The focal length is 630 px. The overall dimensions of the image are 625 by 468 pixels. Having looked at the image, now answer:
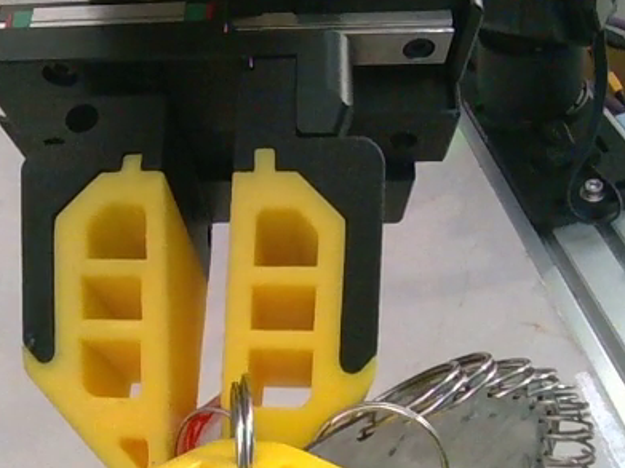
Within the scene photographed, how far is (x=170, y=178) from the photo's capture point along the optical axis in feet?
0.38

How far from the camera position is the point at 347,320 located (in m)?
0.11

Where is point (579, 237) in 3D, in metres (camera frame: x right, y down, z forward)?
(0.148, 0.002, 0.369)

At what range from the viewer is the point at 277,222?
0.11 m

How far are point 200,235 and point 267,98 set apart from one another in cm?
4.4

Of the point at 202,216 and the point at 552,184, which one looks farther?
the point at 552,184

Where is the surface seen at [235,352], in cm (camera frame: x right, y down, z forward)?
(-1.3, 2.0, 10.6)

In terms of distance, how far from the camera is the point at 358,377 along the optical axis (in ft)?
0.35

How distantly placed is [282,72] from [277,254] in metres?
0.03

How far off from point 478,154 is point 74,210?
13.98 inches

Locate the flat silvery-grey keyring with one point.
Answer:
[491, 449]

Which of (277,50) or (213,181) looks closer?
(277,50)

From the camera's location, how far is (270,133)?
11.1 cm

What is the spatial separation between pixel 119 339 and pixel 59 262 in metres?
0.02

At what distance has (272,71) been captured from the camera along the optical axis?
114 millimetres

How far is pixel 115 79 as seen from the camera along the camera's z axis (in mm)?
116

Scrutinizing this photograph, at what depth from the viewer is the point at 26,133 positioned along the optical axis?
13.0cm
